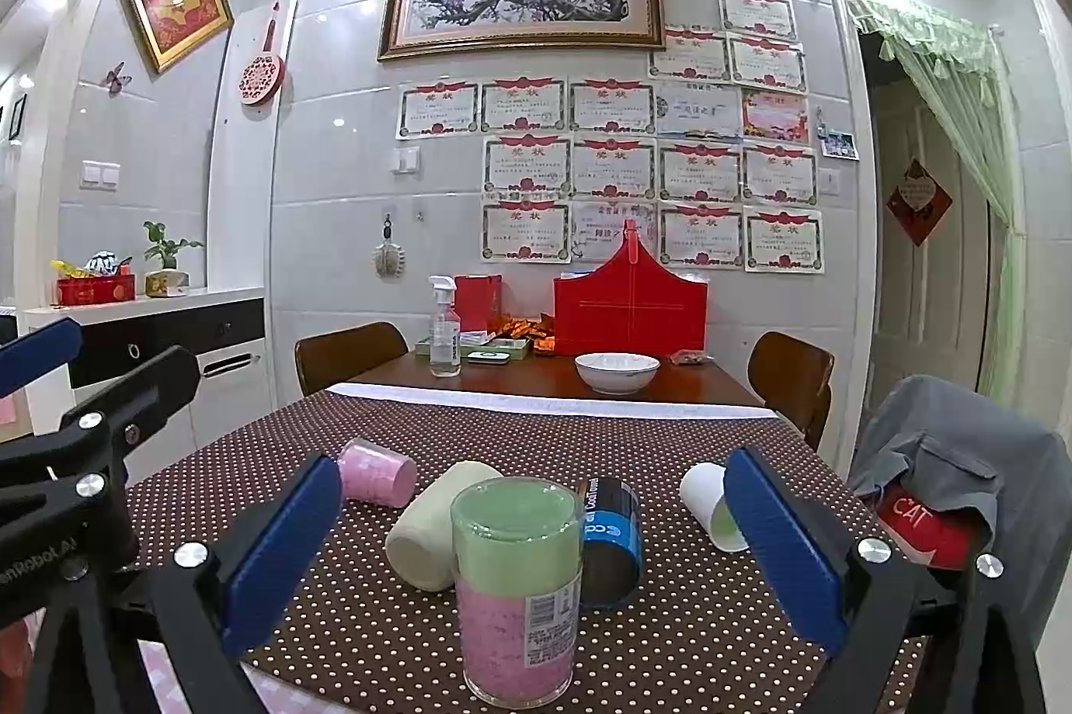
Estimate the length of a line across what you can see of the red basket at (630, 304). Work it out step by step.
Actual size ≈ 41.8 cm
Edge pixels: (553, 286), (706, 292)
Size in pixels = √((706 - 553)² + (292 - 286)²) = 153 px
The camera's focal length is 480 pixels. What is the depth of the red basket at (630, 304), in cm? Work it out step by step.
Distance from the camera = focal length · actual size / size in pixels = 480 · 41.8 / 153 = 131.1 cm
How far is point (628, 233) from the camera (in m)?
1.245
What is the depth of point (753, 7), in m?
1.286
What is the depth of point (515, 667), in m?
0.205
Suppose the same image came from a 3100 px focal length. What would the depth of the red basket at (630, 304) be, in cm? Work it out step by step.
Distance from the camera = focal length · actual size / size in pixels = 3100 · 41.8 / 153 = 846.9 cm
